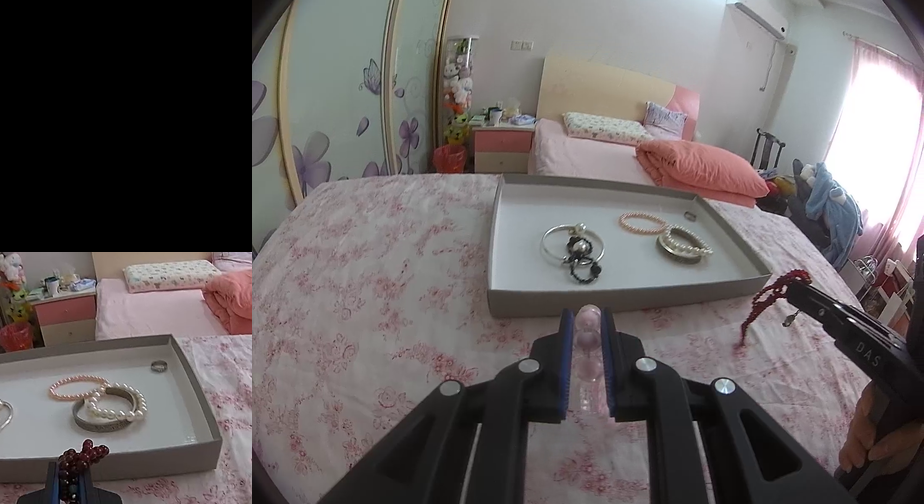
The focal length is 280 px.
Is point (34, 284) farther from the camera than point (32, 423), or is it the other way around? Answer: point (34, 284)
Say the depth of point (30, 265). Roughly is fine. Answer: 2.1 m
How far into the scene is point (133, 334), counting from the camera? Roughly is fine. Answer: 1.2 m
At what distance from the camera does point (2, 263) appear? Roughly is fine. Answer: 1.9 m
